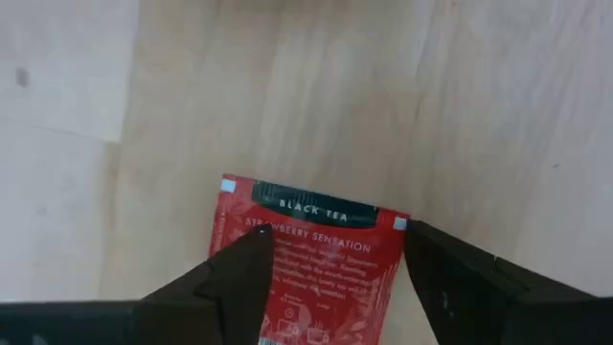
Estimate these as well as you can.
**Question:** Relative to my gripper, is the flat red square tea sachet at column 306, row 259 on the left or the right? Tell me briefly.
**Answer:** That's left.

